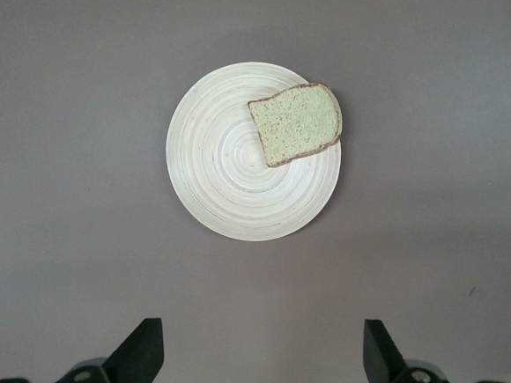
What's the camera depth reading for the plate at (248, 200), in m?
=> I'd say 0.619 m.
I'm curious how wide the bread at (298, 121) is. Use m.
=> About 0.143 m.
